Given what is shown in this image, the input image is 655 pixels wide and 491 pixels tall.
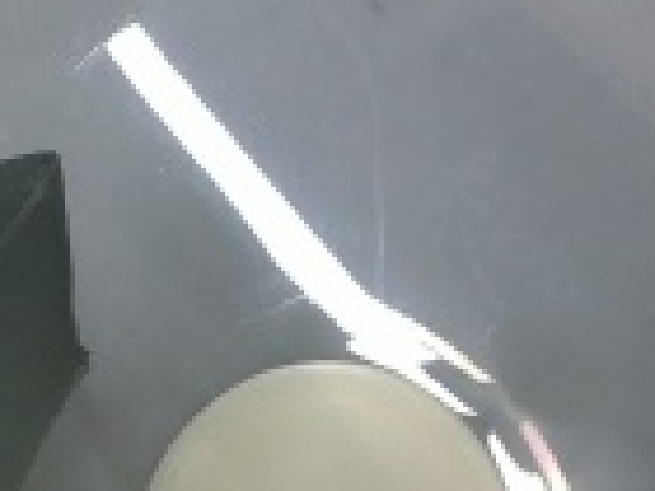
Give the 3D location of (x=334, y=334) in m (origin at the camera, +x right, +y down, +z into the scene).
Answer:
(0.001, 0.009, 0.110)

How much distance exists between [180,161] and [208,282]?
0.016 meters

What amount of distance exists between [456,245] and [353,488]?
0.030 meters

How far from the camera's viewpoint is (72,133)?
0.122 m

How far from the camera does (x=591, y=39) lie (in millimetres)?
124

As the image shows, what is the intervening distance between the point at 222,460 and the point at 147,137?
0.135 ft

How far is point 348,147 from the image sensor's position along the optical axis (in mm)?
119

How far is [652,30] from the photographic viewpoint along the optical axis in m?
0.124

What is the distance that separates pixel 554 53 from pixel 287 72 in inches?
1.30

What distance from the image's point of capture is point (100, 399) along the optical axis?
0.108 metres

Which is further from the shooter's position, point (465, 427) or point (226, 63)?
point (226, 63)

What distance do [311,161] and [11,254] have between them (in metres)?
0.051

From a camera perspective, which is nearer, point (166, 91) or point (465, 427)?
point (465, 427)

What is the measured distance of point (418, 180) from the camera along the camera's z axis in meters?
0.117

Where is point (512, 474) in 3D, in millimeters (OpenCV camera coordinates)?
(19, 23, 103)

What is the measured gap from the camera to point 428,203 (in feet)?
0.380

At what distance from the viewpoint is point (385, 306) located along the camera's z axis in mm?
111

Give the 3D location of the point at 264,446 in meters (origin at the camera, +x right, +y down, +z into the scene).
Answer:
(-0.006, 0.019, 0.101)

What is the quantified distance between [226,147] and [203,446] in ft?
0.121

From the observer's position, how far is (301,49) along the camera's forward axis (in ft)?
0.410
